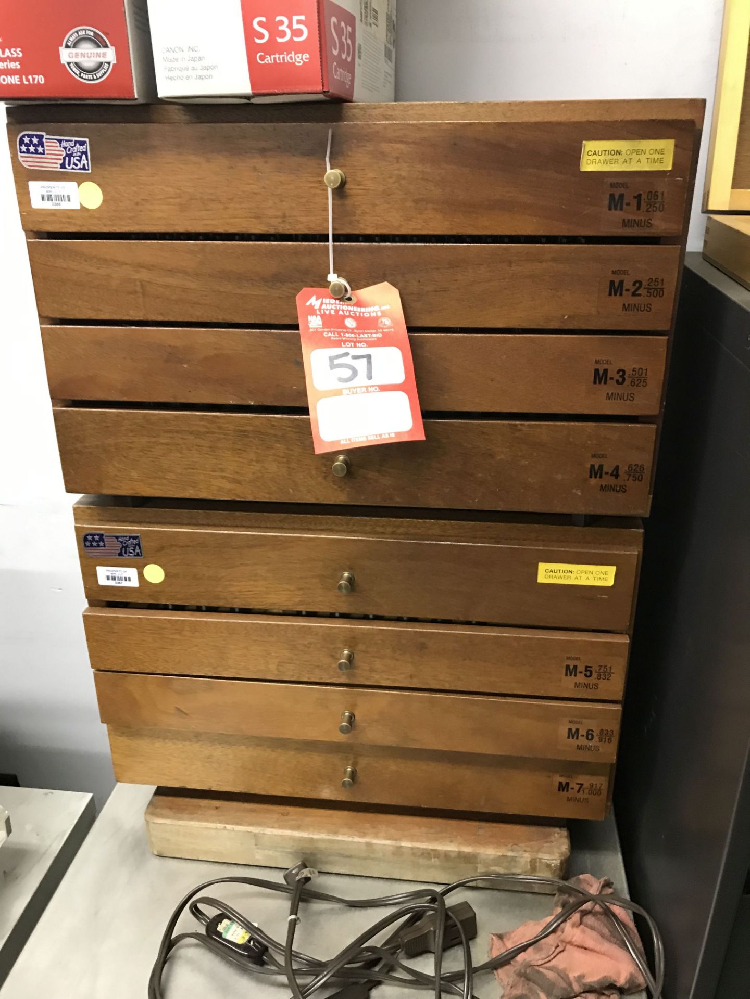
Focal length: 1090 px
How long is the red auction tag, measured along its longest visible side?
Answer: around 0.110 m
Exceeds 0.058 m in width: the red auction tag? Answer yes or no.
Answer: yes
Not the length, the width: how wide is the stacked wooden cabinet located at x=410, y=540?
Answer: around 0.427 m
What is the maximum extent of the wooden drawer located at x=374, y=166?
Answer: around 0.441 m
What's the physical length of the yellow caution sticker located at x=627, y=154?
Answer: around 0.059 m
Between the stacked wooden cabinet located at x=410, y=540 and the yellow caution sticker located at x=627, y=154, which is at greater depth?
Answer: the stacked wooden cabinet
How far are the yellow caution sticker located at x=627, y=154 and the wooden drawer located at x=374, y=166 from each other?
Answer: around 0.162 m
